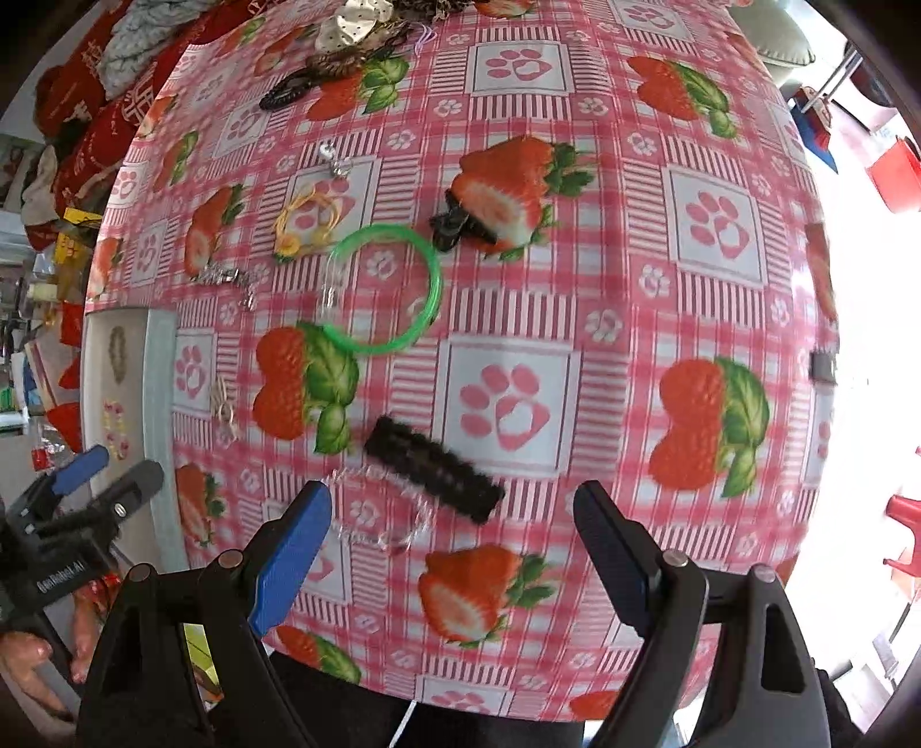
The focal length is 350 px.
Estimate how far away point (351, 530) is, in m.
0.212
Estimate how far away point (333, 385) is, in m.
0.209
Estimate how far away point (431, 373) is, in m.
0.195
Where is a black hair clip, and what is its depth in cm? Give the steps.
Pixel: (401, 447)
Opposite edges: (373, 429), (494, 507)
Span in the image = sqrt((494 - 373)**2 + (507 - 429)**2) = 144 px
Physical span ~ 7.9 cm
Distance = focal length * physical span / span in the image = 350 * 7.9 / 144 = 19.2 cm
